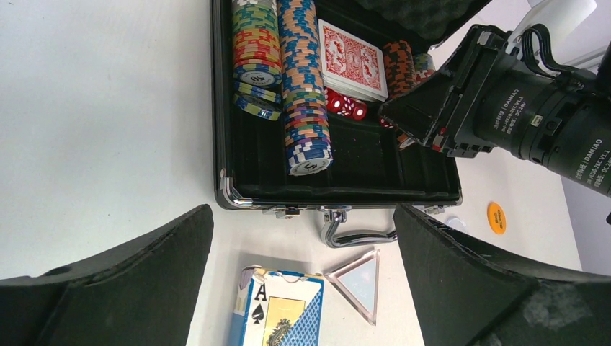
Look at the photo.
Operator: Looking at this photo, is the surface at <363, 19> farther from the camera than the surface at <266, 244>?
1. Yes
2. No
Robot: 1.
Operator: the camera and the surface at <502, 238> more than 95 cm apart?
1. Yes
2. No
Robot: 2.
Operator: How far is the surface at <525, 261> from where the picture was taken?
1. 8.0 cm
2. 5.7 cm
Robot: 1.
Operator: Estimate depth: the surface at <550, 19>.
1. 21.8 cm
2. 5.2 cm
3. 10.6 cm
Robot: 1.
Operator: Is the camera more than 9 cm away from the surface at <69, 73>?
1. No
2. Yes
Robot: 2.
Operator: Looking at this photo, what's the depth of the surface at <288, 291>?
1. 13.0 cm
2. 22.9 cm
Robot: 2.
Operator: Distance between the surface at <502, 238> and the surface at <69, 73> please
1. 56.4 cm
2. 88.3 cm
Robot: 1.
